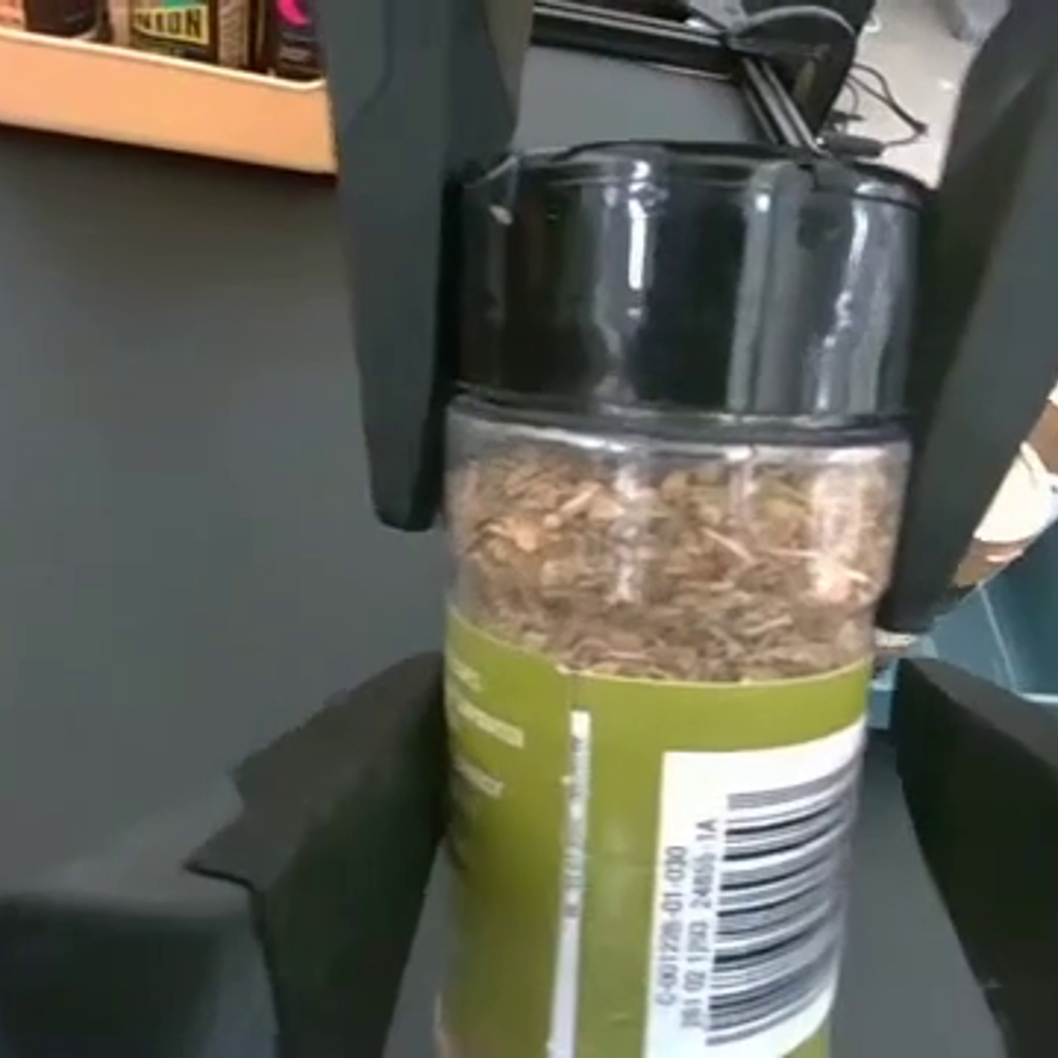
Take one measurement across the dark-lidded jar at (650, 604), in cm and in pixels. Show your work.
Real span: about 3.8 cm
Edge pixels: (450, 593), (872, 617)
Span in the image = sqrt((872 - 450)^2 + (617 - 593)^2) = 423 px
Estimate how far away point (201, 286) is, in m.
0.387
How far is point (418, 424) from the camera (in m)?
0.088
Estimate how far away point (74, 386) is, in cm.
34.1
